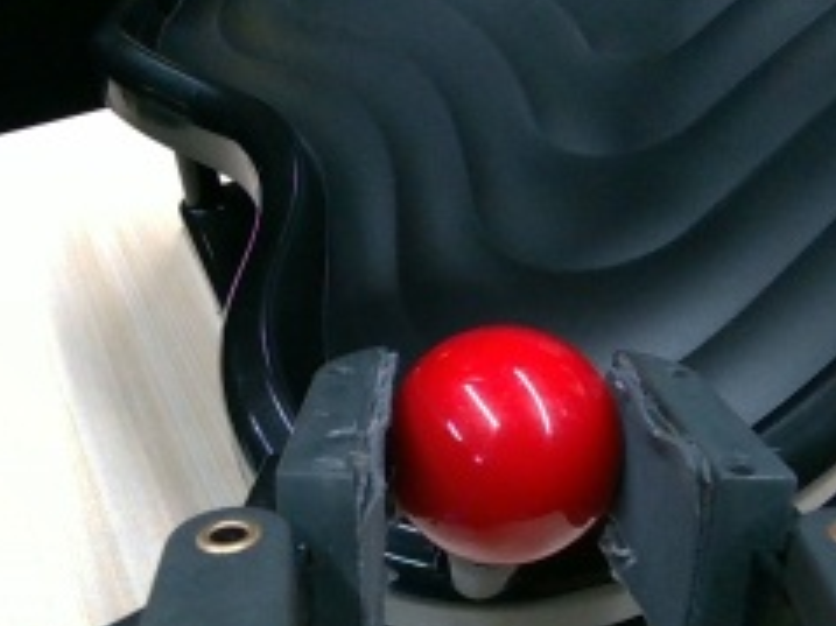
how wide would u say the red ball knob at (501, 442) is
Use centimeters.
2.5cm
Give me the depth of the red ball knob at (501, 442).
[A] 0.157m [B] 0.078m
B
